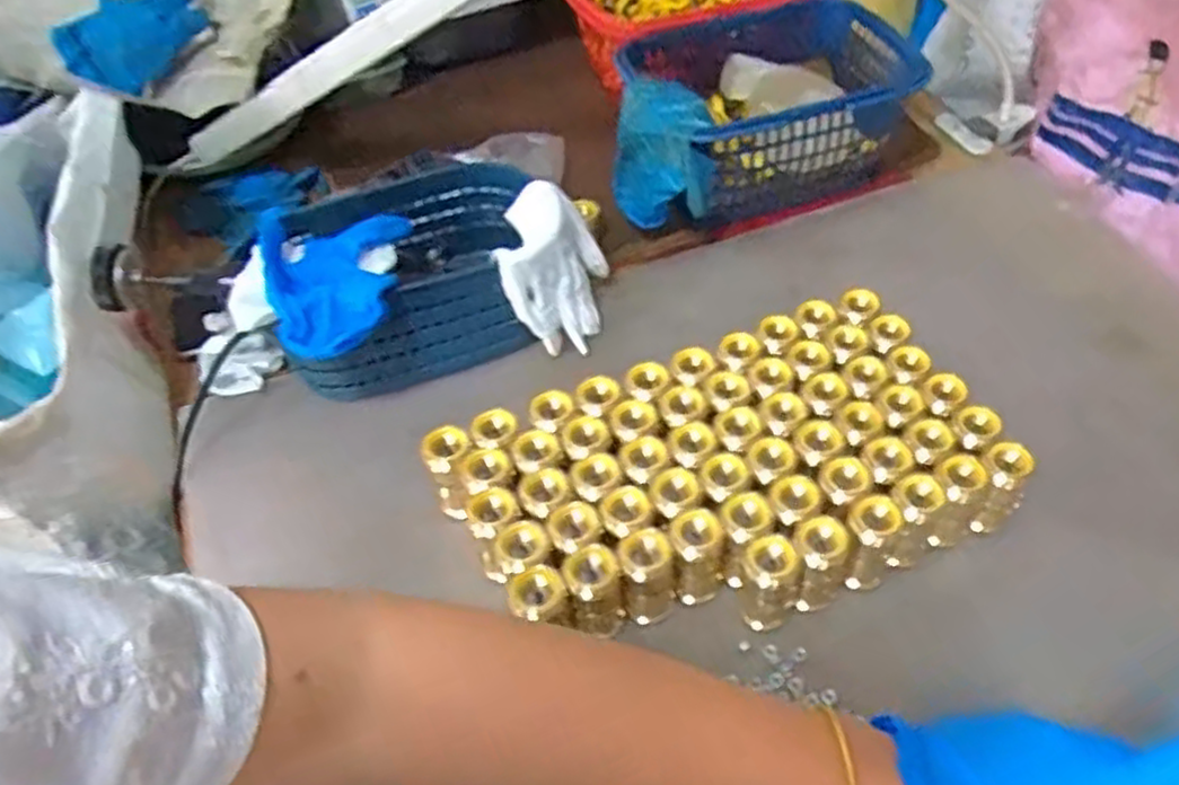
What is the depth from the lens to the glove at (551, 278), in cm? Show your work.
Opposite edges: (511, 205), (589, 352)
Actual span across the view ≈ 13.0 cm
Apparent span = √((589 − 511)² + (352 − 205)²) = 166 px
Focal length ≈ 810 px
Depth = focal length × actual span / apparent span = 810 × 13.0 / 166 = 63.4 cm
